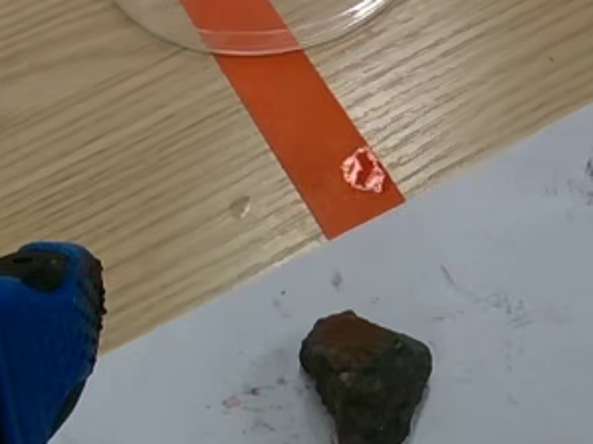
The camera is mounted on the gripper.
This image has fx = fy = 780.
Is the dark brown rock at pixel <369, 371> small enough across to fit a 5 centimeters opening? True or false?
true

